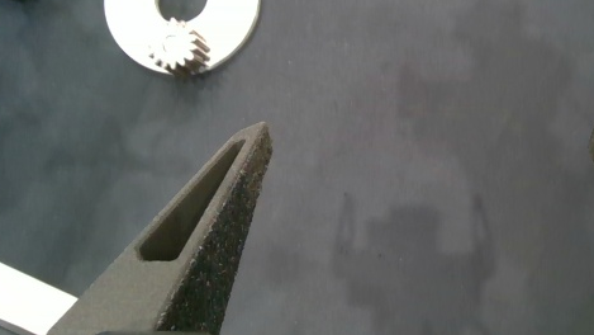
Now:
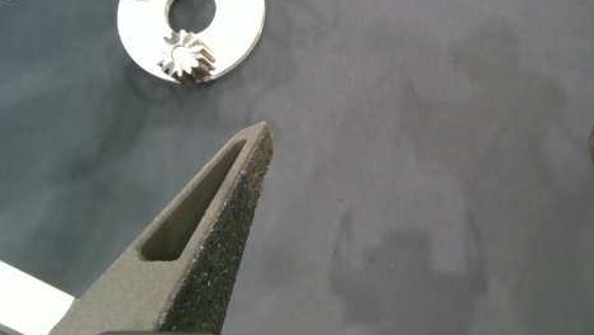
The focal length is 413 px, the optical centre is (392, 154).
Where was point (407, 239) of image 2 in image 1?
[415, 233]
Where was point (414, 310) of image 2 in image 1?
[424, 305]
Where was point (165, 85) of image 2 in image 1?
[158, 78]
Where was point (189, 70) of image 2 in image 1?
[182, 62]
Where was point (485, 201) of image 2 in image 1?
[496, 192]
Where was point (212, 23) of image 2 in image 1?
[204, 10]
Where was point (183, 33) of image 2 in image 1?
[173, 22]
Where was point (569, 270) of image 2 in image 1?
[584, 263]
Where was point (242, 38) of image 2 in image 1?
[237, 26]
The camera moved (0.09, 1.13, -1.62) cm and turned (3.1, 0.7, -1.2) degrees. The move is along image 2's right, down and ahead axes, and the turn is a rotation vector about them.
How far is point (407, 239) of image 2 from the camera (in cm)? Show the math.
Same point in image 1: (415, 233)
Lens distortion: small
Without the rotation = (415, 233) rotated by (-3.1, -0.7, 1.2) degrees = (408, 257)
Shift in y = 257 - 239 = 18 px
Pixels from centre = 257 - 154 = 103 px
Depth = (focal length * move down - pixels from centre * move ahead) / shift = (413 * 1.13 - 103 * (-1.62)) / 18 = (466.69 - (-166.86)) / 18 = 633.55 / 18 = 35.2 cm
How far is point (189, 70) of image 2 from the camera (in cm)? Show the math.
Same point in image 1: (182, 62)
Lens distortion: small
Without the rotation = (182, 62) rotated by (-3.1, -0.7, 1.2) degrees = (180, 80)
Shift in y = 80 - 70 = 10 px
Pixels from centre = 80 - 154 = -74 px
Depth = (focal length * move down - pixels from centre * move ahead) / shift = (413 * 1.13 - (-74) * (-1.62)) / 10 = (466.69 - 119.88) / 10 = 346.81 / 10 = 34.7 cm
